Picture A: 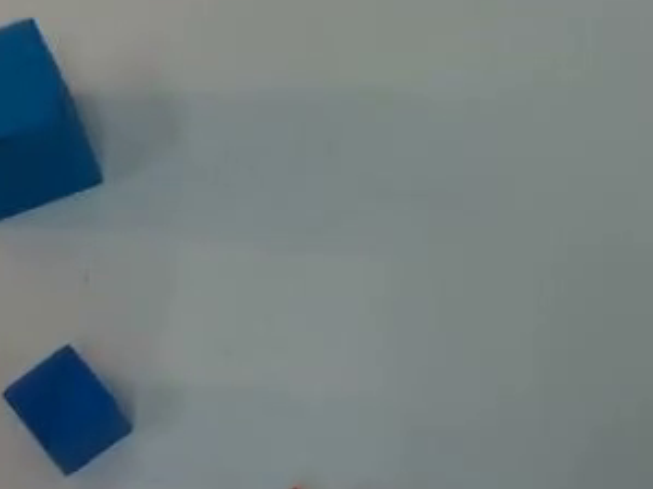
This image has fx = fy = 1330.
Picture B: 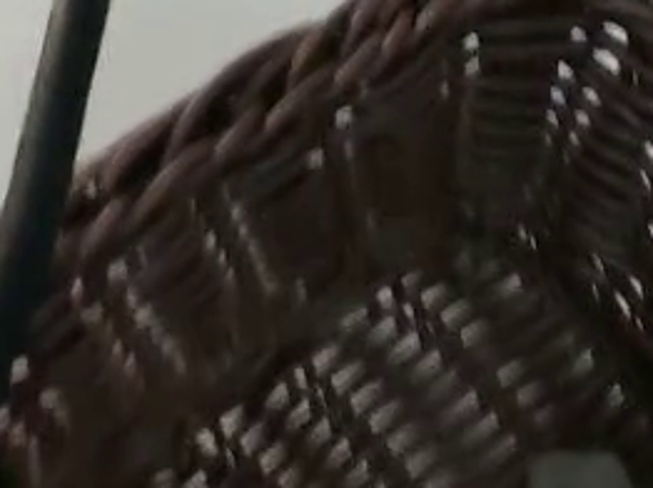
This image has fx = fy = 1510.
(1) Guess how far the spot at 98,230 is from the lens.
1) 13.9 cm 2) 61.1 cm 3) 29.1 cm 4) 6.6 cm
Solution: 3) 29.1 cm
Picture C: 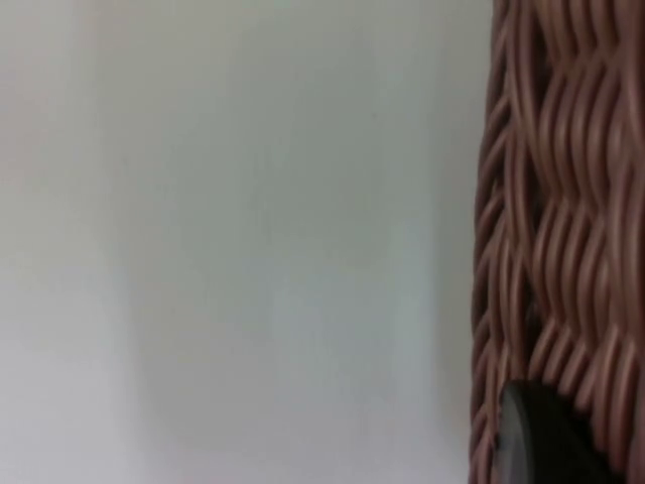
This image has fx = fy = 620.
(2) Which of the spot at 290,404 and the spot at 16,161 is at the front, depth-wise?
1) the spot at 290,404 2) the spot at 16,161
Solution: 2) the spot at 16,161
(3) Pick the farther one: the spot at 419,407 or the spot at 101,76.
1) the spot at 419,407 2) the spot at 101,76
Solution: 1) the spot at 419,407
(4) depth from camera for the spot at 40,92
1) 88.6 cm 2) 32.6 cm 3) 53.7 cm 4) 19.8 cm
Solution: 4) 19.8 cm
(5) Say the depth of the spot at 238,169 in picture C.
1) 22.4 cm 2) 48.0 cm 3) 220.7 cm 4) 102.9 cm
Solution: 1) 22.4 cm
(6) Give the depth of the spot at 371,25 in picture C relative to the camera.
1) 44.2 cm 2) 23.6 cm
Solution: 2) 23.6 cm
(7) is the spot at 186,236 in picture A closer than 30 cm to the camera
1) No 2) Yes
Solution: 1) No
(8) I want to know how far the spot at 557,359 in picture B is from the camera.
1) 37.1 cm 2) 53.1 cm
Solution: 1) 37.1 cm
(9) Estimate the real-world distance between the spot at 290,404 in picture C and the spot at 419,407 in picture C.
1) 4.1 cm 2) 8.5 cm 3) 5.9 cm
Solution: 3) 5.9 cm
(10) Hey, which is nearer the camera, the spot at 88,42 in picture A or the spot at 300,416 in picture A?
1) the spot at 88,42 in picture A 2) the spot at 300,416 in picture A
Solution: 2) the spot at 300,416 in picture A
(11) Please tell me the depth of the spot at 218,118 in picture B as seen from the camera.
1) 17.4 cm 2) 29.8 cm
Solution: 2) 29.8 cm
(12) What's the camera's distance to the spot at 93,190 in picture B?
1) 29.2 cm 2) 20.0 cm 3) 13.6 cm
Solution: 1) 29.2 cm
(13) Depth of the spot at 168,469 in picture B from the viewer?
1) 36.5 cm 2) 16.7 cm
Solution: 1) 36.5 cm
